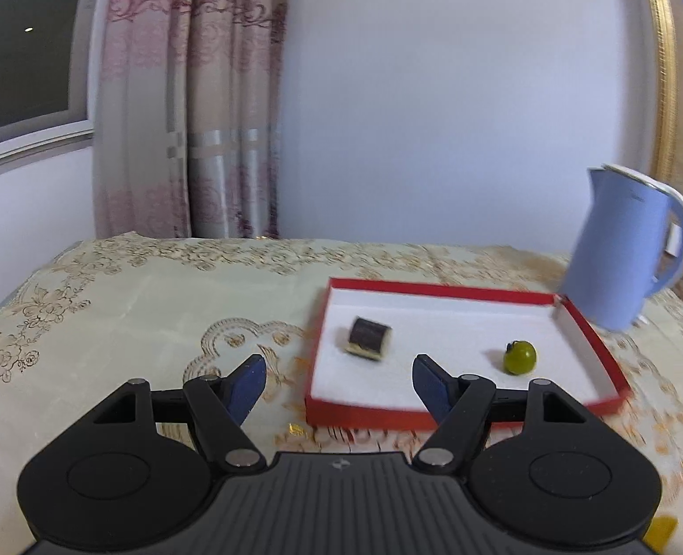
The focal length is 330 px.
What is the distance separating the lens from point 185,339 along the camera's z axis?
315 millimetres

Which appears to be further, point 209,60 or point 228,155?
point 228,155

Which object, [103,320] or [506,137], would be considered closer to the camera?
[103,320]

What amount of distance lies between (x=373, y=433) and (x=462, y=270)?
1.131 ft

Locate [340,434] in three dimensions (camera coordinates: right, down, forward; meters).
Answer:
(-0.001, 0.120, 0.233)

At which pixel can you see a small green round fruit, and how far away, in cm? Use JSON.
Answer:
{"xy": [521, 357], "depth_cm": 28.1}

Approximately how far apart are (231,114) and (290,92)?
387 millimetres

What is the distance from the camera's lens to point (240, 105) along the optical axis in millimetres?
860

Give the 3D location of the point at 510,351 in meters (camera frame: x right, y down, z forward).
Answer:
(0.167, 0.073, 0.290)

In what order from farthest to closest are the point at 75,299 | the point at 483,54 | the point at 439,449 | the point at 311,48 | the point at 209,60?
the point at 311,48 > the point at 483,54 > the point at 209,60 > the point at 75,299 > the point at 439,449

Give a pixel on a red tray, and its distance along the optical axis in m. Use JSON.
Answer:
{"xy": [430, 292], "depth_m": 0.384}

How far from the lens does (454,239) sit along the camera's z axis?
110.6cm

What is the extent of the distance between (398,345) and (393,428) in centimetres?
11.1

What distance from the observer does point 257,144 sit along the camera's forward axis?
38.50 inches

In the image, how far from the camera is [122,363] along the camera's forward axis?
26.9cm

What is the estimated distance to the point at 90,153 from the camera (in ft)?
2.12

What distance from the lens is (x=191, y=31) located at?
0.58m

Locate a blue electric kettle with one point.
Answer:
(625, 252)

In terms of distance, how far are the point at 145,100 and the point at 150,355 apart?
619 millimetres

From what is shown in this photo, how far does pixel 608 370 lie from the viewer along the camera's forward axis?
25.7cm
